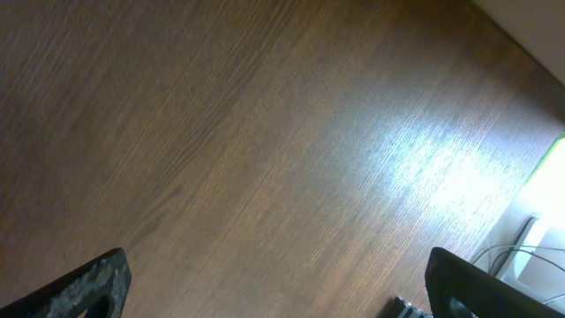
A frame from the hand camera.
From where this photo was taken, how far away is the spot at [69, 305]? It's roughly 0.068 m from the lens.
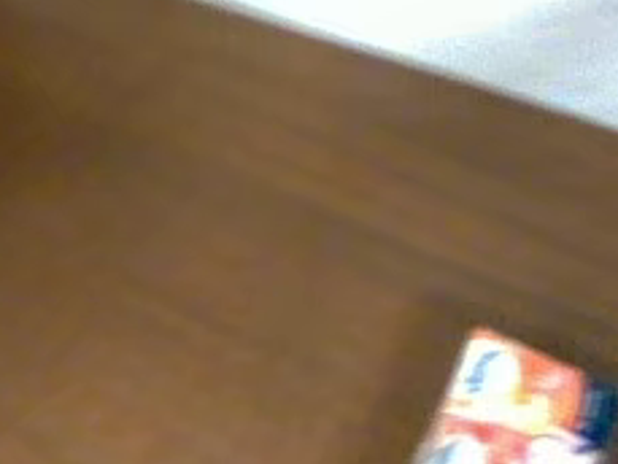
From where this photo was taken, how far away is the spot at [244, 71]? It's roughly 0.678 m from the lens.
